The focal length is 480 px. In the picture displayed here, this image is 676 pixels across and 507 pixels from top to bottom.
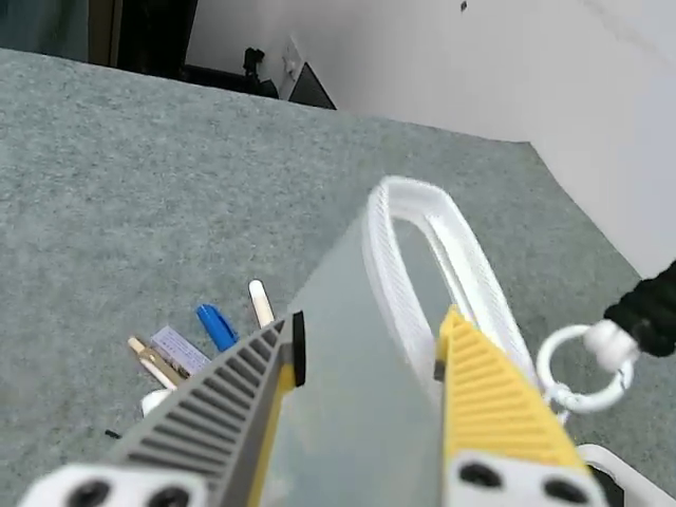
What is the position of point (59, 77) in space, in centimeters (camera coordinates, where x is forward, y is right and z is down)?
(47.1, -26.1, -16.6)

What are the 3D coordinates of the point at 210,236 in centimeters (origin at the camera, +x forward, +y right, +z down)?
(41.5, -10.0, -1.0)

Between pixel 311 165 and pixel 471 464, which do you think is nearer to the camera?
pixel 471 464

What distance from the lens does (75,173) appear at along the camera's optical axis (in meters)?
0.402

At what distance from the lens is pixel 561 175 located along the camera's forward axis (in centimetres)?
82.5

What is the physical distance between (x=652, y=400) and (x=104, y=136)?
2.030ft

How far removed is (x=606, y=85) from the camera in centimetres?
76.3

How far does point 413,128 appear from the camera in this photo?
710 millimetres

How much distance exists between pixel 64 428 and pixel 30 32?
2.644 ft

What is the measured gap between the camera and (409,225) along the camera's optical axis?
20.1cm

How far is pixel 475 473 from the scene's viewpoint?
3.06 inches

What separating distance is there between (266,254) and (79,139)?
19.4 centimetres

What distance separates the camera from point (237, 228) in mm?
433

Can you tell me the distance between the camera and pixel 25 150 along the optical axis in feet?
1.301

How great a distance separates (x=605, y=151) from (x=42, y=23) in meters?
0.956

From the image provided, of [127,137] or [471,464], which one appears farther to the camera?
[127,137]

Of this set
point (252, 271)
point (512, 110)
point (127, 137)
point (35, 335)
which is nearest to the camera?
point (35, 335)

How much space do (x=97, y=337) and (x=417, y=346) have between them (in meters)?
0.254

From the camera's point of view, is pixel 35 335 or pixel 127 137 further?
pixel 127 137

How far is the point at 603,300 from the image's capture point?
60.9cm

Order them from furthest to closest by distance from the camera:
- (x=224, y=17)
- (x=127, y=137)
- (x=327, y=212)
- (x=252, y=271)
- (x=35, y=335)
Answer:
(x=224, y=17), (x=327, y=212), (x=127, y=137), (x=252, y=271), (x=35, y=335)

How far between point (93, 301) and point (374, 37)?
1.134m

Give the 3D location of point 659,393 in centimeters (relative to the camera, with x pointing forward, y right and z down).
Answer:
(52.8, 36.7, 16.0)
